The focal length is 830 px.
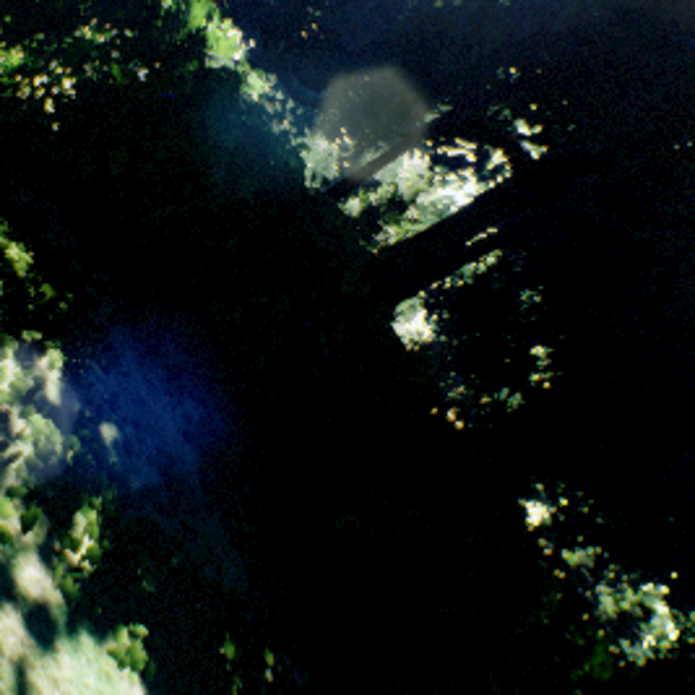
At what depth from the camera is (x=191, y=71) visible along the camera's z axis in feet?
24.4

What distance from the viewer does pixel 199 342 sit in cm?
1017

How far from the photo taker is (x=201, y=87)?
7.88 m

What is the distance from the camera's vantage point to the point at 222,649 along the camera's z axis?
559cm

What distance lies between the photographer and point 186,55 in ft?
24.4

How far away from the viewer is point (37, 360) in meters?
5.08

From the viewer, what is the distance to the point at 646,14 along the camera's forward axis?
31.3 meters

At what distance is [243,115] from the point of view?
8.44 metres

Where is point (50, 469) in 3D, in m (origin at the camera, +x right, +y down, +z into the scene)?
(-1.57, 0.63, 4.24)

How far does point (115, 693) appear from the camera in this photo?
3.86 m
